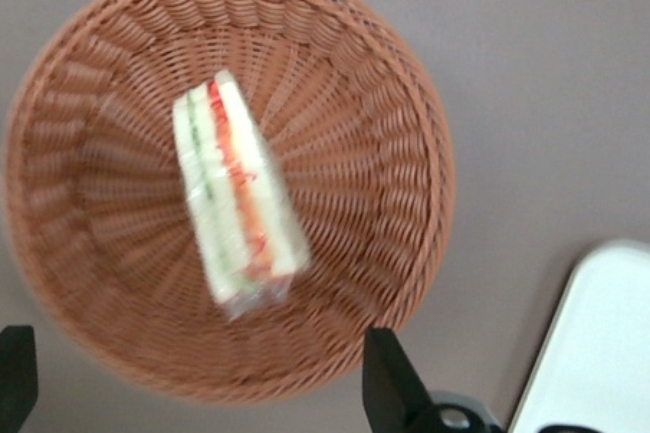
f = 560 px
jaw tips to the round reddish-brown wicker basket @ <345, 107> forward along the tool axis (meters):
0.238
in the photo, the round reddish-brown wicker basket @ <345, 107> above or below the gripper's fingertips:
above
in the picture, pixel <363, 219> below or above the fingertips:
above
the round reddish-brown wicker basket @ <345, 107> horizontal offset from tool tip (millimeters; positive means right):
+83
